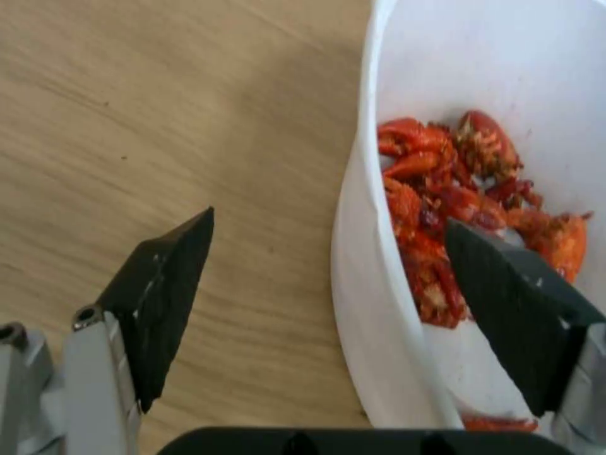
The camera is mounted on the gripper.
please estimate depth for the point at [521, 163]
Roughly is fine. Don't use digits.
Eight inches
need distance the point at [33, 273] to the point at [179, 401]
Roughly is fine. Don't use digits.
Three inches
depth from camera for the point at [395, 144]
Roughly is fine. Don't use digits.
Eight inches
Estimate how far the point at [411, 151] lies from the point at [480, 44] in the physical scene. Roughly is fine. Don't use digits.
Two inches
